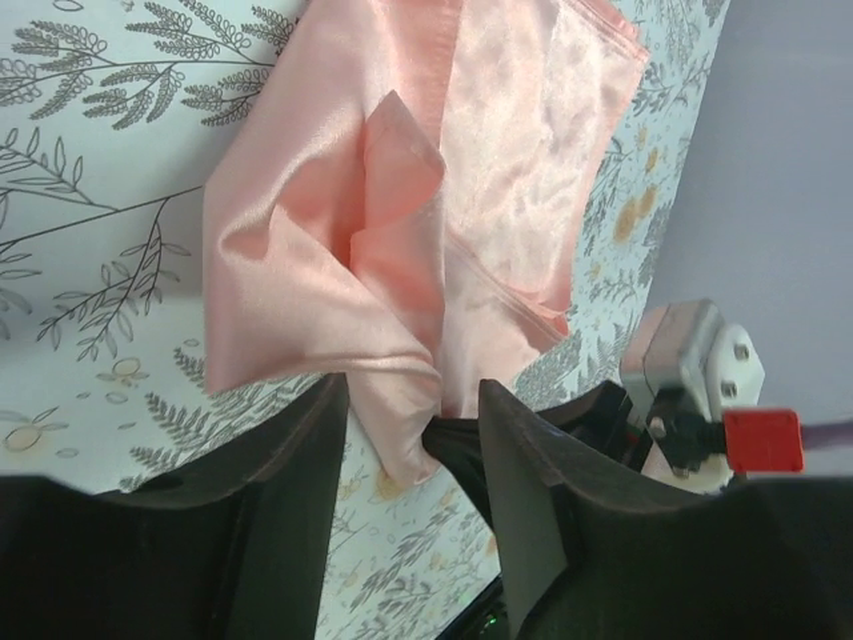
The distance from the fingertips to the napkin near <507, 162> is 17.4 centimeters.
